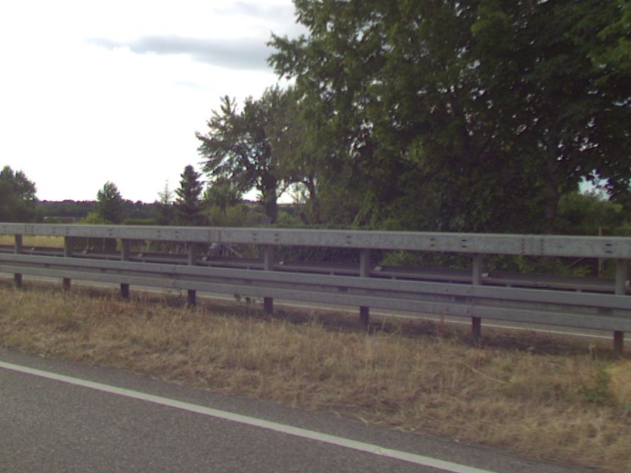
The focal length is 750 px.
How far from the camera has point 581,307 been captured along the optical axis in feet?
24.0

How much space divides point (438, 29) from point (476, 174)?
4.20 metres

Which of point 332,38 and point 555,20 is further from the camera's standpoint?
point 332,38

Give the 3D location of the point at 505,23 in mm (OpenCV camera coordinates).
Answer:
(3991, -4467, 16774)

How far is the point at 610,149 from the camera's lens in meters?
20.7

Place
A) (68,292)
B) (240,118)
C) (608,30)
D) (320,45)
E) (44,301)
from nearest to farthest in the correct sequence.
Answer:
(44,301)
(68,292)
(608,30)
(320,45)
(240,118)

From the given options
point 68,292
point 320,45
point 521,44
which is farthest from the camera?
point 320,45

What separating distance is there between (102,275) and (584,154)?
13.0 meters

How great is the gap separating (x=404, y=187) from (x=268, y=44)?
18.6 ft

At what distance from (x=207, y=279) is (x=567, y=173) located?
1249 cm

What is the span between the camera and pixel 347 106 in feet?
67.7

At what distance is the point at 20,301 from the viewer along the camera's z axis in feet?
33.5

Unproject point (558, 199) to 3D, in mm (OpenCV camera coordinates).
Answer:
(5879, -921, 19874)

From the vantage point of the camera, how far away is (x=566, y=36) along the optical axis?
16.4m

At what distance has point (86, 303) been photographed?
10383 mm

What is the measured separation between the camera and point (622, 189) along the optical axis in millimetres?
19195

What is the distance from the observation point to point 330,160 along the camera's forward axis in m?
22.8

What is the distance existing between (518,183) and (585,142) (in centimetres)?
220

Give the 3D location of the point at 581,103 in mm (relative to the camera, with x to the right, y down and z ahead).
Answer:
(5741, -2865, 17588)

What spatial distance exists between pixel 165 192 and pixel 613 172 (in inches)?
928

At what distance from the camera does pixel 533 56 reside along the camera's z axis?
60.4ft

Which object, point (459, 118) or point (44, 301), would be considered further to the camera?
point (459, 118)

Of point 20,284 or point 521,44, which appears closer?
point 20,284
